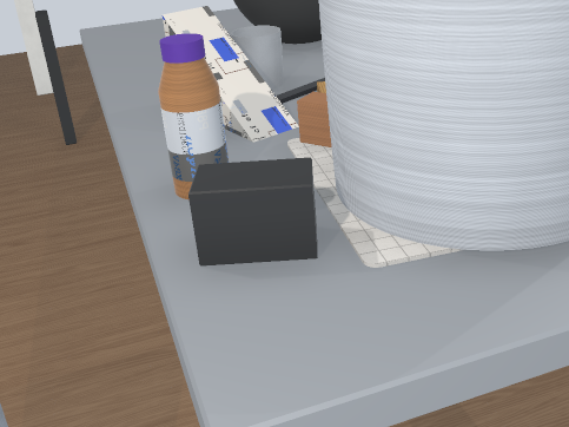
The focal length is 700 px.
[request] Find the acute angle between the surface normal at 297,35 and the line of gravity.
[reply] ~41 deg
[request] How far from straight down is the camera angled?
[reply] ~62 deg
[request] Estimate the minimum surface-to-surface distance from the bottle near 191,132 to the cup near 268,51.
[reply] ~0.210 m
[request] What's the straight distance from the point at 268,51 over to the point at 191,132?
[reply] ~0.258 m
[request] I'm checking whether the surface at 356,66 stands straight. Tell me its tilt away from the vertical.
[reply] ~1 deg
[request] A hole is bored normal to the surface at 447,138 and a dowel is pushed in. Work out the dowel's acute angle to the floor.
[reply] ~2 deg
